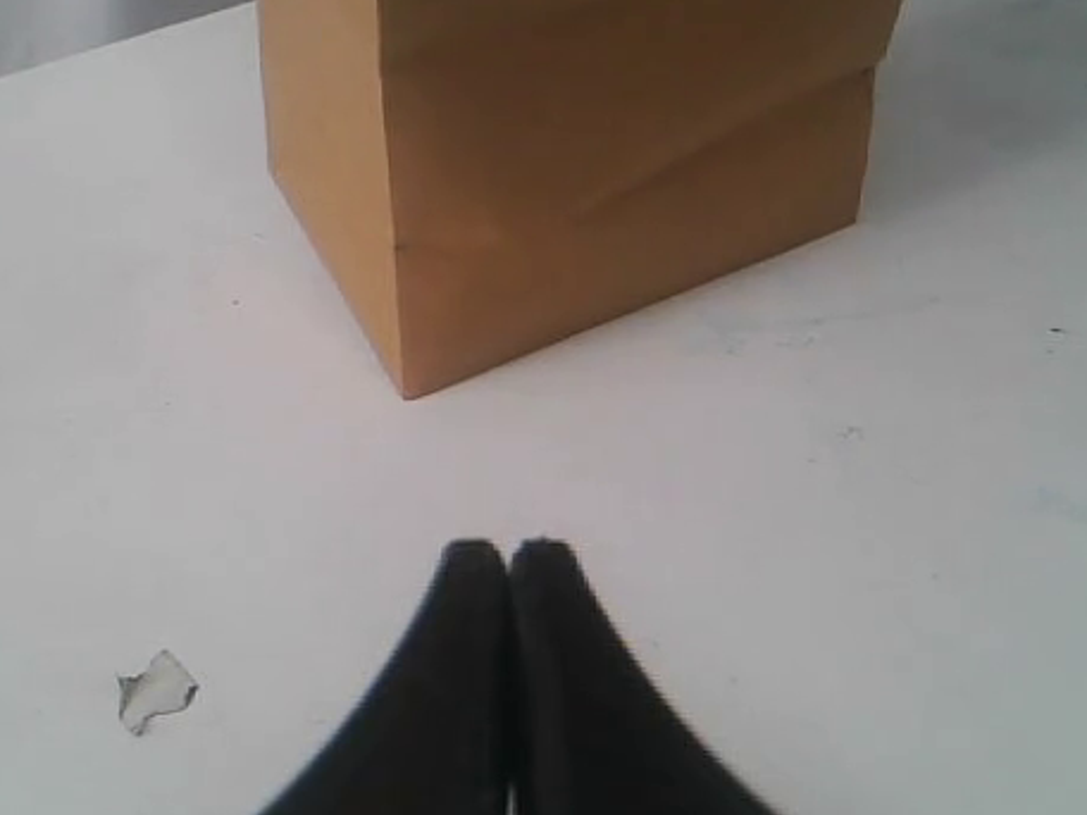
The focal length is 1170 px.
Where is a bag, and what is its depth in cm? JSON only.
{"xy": [589, 56], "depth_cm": 35.7}
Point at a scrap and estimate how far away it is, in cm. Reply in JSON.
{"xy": [158, 692], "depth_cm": 32.5}
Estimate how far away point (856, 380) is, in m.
0.409
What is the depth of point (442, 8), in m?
0.335
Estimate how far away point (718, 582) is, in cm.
33.7
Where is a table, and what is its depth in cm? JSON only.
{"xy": [971, 511], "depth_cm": 35.2}
